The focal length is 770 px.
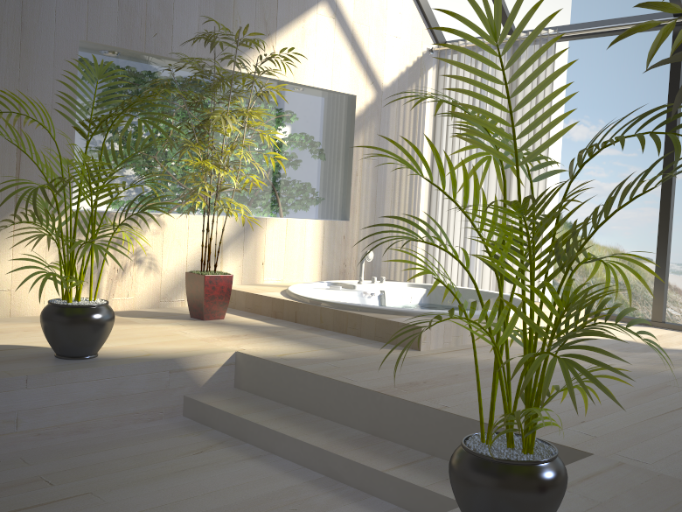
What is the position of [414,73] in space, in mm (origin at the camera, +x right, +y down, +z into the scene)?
(607, -1518, 6376)

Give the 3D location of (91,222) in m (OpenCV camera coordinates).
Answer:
(-1.05, -0.14, 3.29)

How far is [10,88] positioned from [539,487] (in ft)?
12.0

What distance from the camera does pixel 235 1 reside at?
5.12 m

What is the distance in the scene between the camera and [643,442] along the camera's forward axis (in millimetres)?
2493

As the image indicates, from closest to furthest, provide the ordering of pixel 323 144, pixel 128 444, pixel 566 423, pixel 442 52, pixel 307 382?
pixel 566 423 → pixel 128 444 → pixel 307 382 → pixel 323 144 → pixel 442 52

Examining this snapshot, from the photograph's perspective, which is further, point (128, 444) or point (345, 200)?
point (345, 200)

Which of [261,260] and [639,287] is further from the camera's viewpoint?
[639,287]

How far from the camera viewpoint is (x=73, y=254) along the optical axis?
329 centimetres

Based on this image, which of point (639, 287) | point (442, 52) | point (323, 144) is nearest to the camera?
point (323, 144)

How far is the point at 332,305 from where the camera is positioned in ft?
14.5

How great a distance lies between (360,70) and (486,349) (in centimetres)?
278

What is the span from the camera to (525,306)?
1638mm

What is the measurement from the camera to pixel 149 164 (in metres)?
4.84

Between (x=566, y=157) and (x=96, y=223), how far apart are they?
1259 cm

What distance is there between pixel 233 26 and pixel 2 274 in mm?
2146

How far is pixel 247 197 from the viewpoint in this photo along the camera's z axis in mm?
5385

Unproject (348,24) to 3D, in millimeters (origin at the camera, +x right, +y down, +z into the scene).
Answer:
(57, -1753, 5823)

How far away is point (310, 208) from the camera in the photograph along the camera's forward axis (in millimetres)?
5790

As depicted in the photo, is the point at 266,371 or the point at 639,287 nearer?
the point at 266,371

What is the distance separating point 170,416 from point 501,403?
1.46 meters

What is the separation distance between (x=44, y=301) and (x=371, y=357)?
1970 millimetres

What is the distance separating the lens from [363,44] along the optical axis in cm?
595
